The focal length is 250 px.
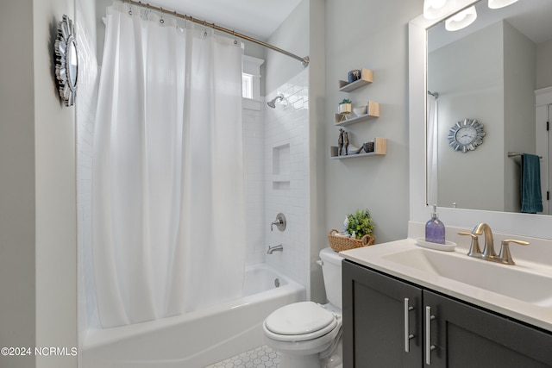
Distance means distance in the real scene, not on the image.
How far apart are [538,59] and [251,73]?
2.25 meters

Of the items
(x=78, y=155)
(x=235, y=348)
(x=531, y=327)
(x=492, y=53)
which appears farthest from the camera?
(x=235, y=348)

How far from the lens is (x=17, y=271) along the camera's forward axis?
707 millimetres

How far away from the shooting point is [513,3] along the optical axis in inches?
40.9

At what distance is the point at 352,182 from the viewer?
71.3 inches

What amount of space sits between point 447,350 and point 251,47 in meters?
2.86

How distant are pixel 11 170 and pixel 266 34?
2.54 m

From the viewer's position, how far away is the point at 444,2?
123 centimetres

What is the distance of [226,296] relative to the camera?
6.01ft

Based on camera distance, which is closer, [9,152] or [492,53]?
[9,152]

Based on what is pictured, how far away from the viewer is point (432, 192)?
130 cm

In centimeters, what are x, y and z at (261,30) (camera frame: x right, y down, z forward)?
(-15, -158, 254)

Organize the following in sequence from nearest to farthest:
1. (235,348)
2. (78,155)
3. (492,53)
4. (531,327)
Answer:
1. (531,327)
2. (492,53)
3. (78,155)
4. (235,348)

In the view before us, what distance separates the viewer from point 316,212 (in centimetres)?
206

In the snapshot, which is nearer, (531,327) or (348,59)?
(531,327)

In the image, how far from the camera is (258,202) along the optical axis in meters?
2.75

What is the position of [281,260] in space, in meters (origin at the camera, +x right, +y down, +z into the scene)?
(0.06, 0.76, 2.44)

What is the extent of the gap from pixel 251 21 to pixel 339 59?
1041mm

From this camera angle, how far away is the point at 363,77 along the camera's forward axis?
1.59m

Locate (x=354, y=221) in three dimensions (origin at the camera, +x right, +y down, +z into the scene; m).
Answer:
(0.53, 0.25, 1.65)

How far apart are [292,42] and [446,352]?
2.38 metres

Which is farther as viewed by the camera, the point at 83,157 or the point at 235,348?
the point at 235,348

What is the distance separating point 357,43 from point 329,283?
169 cm
